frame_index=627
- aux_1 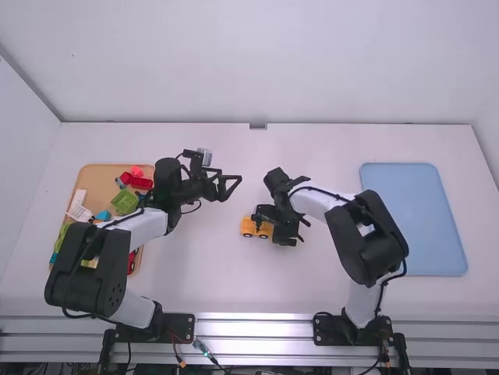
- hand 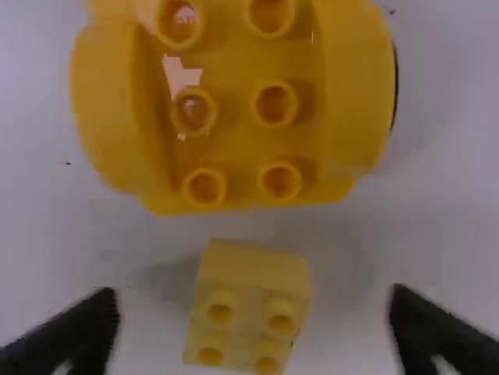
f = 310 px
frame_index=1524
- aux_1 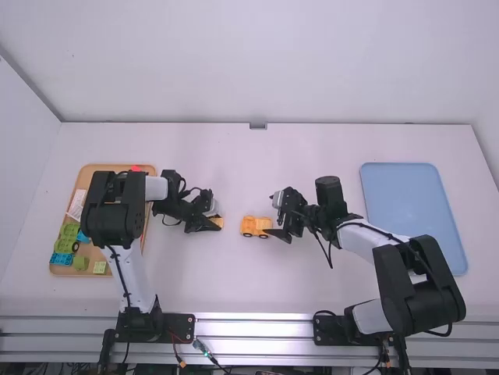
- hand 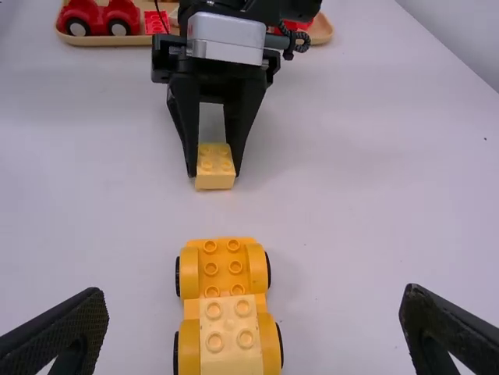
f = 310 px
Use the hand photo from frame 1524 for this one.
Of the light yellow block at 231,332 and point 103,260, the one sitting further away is point 103,260.
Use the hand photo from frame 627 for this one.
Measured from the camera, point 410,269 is 10.1 cm away.
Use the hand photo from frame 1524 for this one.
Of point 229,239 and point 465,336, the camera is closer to point 465,336.
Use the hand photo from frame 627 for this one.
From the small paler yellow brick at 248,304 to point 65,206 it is 6.4 cm.
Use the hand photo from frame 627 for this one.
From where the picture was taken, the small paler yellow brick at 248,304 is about 8.2 cm away.
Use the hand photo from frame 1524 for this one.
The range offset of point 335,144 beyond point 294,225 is 6.5 cm.
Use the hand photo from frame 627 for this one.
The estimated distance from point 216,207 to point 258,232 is 3.1 cm.
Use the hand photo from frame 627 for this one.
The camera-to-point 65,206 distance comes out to 9.4 cm.
